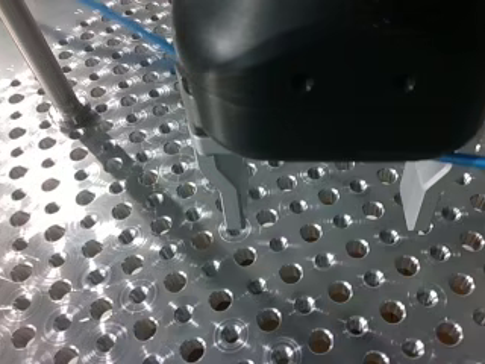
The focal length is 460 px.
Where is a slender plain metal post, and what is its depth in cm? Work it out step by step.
Position in the image: (38, 56)
Edges: (31, 66), (51, 53)
Apparent size = √((51 - 31)² + (66 - 53)²) = 24 px
Physical size ≈ 1.1 cm
Depth = focal length × physical size / apparent size = 460 × 1.1 / 24 = 21.1 cm
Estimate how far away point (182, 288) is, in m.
0.179
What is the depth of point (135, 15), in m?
0.294
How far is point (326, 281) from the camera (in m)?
0.177
